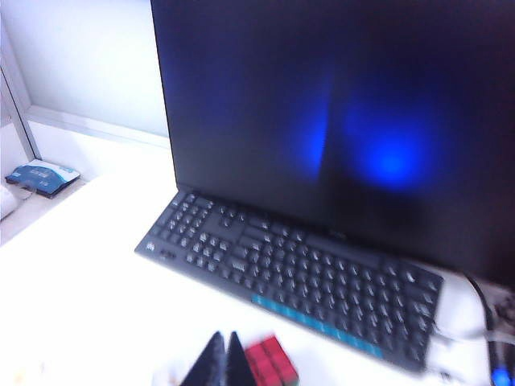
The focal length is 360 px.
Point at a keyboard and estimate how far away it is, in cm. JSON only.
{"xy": [364, 297], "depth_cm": 49.5}
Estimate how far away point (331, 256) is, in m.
0.539
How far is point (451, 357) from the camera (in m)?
0.464
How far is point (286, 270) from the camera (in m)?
0.536
